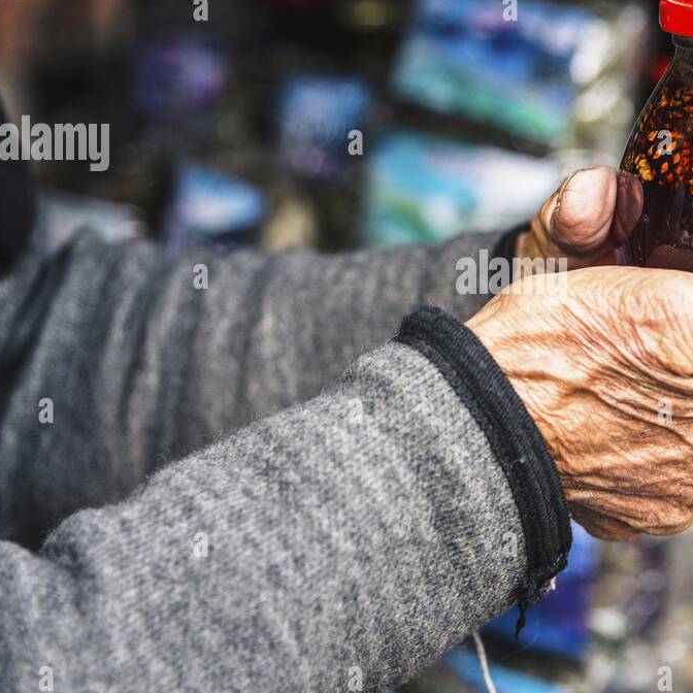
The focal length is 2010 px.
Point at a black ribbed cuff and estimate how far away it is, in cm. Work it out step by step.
Location: (502, 442)
Endpoints: (430, 306), (561, 568)
Span in the image = √((561 − 430)² + (568 − 306)²) = 293 px
True span ≈ 8.8 cm
Distance = focal length × true span / span in the image = 2010 × 8.8 / 293 = 60.4 cm
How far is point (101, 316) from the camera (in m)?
0.781
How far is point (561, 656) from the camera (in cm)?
97.2
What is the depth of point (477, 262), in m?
0.729
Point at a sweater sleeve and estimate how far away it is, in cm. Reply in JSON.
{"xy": [140, 363], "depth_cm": 76.4}
